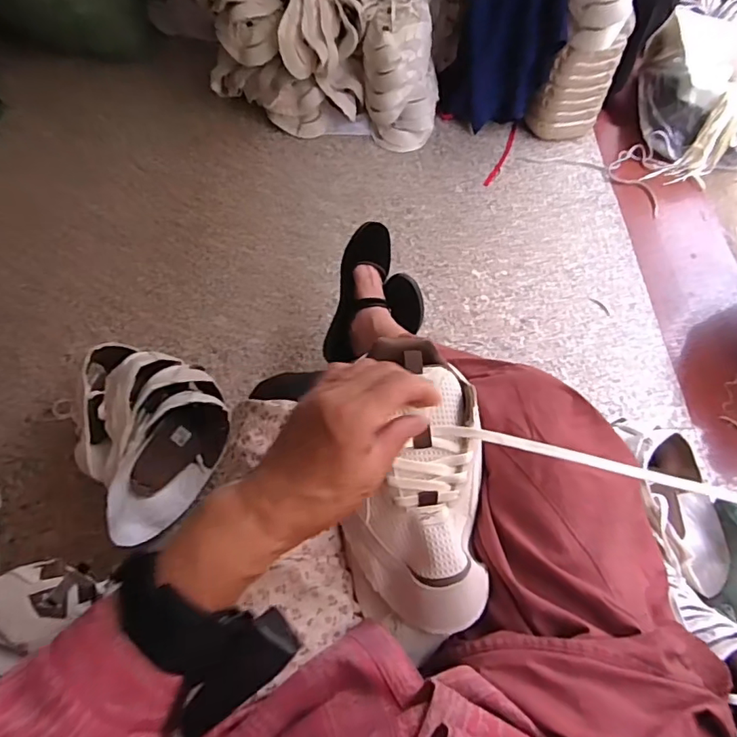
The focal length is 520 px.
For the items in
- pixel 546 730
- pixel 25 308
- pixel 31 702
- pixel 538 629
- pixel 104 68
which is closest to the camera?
pixel 31 702

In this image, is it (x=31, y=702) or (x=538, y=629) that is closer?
(x=31, y=702)

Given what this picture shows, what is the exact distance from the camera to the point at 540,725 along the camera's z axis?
0.33 m

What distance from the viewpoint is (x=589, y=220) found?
1137 mm

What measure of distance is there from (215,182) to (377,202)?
0.39m

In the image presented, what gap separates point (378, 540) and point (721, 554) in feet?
1.98

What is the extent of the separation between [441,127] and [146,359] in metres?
0.94

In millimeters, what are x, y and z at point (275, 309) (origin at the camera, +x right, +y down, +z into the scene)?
(-182, -120, 1035)

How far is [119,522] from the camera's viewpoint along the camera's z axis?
76.7 cm

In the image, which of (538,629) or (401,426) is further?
(538,629)

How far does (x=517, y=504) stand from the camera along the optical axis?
0.43m

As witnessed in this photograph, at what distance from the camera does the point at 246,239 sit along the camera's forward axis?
3.710ft

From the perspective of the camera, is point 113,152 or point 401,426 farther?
point 113,152

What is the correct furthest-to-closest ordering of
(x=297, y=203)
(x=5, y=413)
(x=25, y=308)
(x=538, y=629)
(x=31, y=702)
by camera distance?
1. (x=297, y=203)
2. (x=25, y=308)
3. (x=5, y=413)
4. (x=538, y=629)
5. (x=31, y=702)

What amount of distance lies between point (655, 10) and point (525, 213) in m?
0.50

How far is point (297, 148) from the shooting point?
1269mm

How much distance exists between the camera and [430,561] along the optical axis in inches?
15.64

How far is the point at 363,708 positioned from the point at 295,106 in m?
1.27

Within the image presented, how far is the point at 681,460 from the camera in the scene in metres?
0.80

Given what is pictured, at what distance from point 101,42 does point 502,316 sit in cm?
134.3

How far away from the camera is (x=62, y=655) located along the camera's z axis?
0.896 feet

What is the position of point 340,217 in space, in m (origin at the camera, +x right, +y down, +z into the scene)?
(-0.062, -0.344, 1.162)

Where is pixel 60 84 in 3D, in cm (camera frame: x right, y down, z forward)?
(-83.3, -77.6, 142.0)
